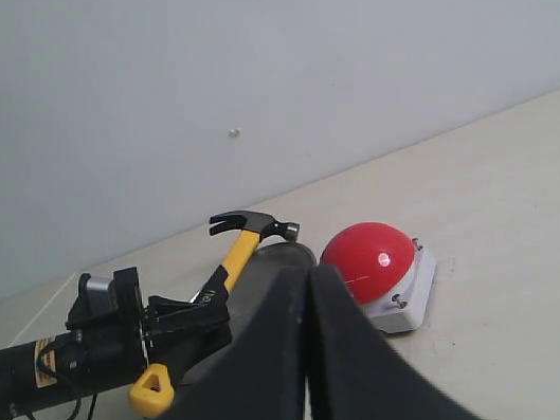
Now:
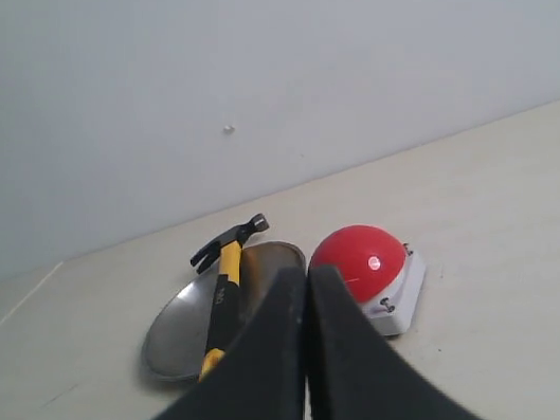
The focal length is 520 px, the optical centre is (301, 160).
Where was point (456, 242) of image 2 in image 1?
[466, 235]
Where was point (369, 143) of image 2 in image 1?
[375, 139]
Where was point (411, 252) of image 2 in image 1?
[420, 247]
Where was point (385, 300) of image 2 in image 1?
[397, 297]
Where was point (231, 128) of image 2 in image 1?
[236, 131]
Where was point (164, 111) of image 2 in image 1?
[169, 117]
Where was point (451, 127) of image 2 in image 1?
[457, 120]
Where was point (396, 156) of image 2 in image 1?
[402, 151]
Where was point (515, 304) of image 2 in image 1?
[527, 295]
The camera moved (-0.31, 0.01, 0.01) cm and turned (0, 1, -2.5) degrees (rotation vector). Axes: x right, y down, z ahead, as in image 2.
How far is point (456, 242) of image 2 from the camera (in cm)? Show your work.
In image 1: (466, 235)
Lens distortion: small
Without the rotation = (466, 235) rotated by (0, -1, 2.5) degrees = (453, 241)
Disparity in x = 453 - 456 = -3 px, too small to triangulate
Depth by eye ~ 48.8 cm
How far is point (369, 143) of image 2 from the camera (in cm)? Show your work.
In image 1: (375, 139)
Lens distortion: small
Without the rotation = (375, 139) rotated by (0, -1, 2.5) degrees = (367, 142)
Disparity in x = 367 - 369 = -2 px, too small to triangulate
Depth by eye ~ 71.0 cm
